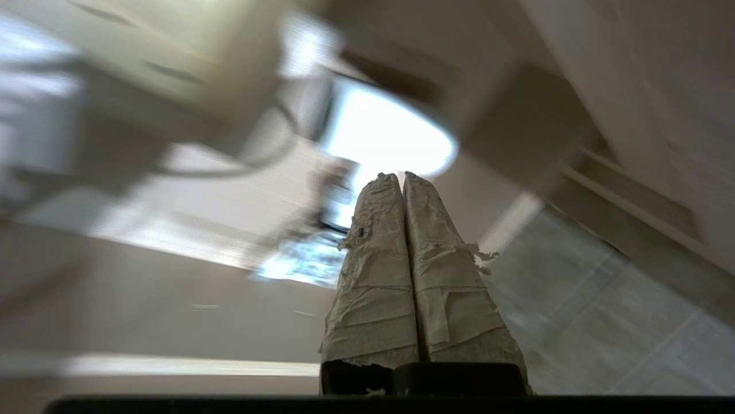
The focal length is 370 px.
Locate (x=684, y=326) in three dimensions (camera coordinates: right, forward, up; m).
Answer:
(0.284, 0.331, -0.106)

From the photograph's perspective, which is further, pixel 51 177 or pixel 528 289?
pixel 528 289

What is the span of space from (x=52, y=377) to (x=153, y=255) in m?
0.113

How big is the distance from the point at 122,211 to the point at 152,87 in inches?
4.25

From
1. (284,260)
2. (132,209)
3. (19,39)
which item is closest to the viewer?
(19,39)

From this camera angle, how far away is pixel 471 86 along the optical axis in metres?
0.393

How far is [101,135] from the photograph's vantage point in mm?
262

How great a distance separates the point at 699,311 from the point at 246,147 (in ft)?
1.393

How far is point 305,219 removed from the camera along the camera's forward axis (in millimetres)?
396

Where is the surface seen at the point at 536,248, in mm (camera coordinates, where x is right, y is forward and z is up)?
(198, 437, -47)

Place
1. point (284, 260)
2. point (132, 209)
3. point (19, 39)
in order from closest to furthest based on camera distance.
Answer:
point (19, 39) < point (132, 209) < point (284, 260)

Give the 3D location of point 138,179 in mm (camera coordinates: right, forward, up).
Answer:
(-182, 292, 23)

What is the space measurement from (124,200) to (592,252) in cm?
45.2

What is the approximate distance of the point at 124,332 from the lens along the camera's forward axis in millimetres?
291

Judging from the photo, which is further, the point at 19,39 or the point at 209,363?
the point at 209,363

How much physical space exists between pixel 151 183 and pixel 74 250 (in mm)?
79

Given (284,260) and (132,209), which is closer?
(132,209)

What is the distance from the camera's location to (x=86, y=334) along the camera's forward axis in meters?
0.274

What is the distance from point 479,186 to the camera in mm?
371

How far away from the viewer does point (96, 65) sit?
9.42 inches

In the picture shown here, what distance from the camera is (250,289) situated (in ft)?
1.295

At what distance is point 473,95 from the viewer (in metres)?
0.400

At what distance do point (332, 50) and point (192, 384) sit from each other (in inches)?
11.99
